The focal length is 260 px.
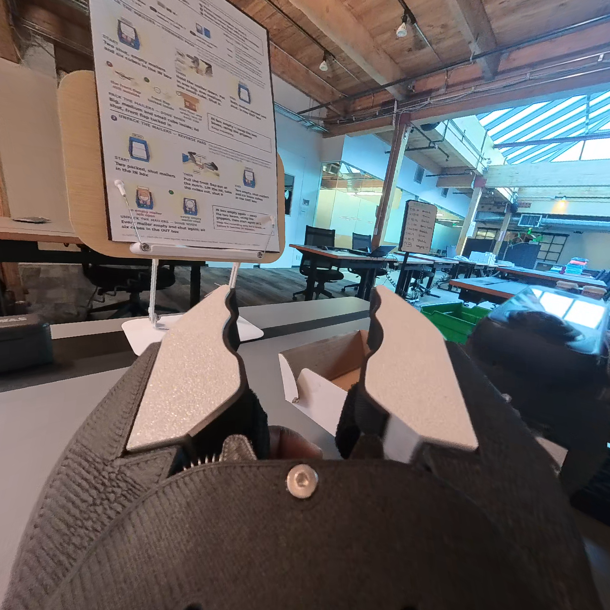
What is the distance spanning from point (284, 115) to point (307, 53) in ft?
3.546

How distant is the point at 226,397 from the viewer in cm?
7.0

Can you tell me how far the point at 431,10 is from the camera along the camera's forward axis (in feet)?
9.323

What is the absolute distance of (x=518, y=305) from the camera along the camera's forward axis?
0.422ft

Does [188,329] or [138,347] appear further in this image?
[138,347]

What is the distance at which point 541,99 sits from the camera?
3.187 metres

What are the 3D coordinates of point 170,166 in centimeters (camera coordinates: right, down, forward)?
(-20.7, -21.3, 39.4)

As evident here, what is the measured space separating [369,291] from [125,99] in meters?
3.578

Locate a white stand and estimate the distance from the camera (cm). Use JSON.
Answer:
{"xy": [191, 252], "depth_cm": 41.0}

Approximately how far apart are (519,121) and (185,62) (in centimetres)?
651.8

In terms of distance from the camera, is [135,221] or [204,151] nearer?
[135,221]

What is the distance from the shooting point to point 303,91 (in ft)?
14.704

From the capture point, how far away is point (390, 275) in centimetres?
469.2

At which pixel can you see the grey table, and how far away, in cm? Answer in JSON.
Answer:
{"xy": [66, 429], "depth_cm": 24.8}

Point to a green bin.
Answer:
[452,316]

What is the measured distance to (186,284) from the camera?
11.459 ft

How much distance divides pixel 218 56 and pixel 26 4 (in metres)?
6.185

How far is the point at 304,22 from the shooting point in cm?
327.8

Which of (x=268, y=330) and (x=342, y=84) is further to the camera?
(x=342, y=84)

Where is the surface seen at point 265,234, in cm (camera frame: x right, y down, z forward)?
(-7.9, -14.0, 51.2)

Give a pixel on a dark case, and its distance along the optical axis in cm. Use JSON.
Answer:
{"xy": [23, 343], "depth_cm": 30.9}
